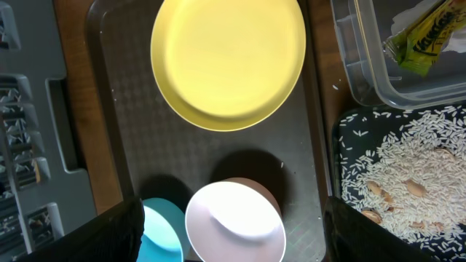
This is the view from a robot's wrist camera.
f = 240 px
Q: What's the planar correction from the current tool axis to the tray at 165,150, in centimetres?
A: left by 9.3 centimetres, then down by 9.3 centimetres
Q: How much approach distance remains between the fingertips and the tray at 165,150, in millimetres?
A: approximately 218 millimetres
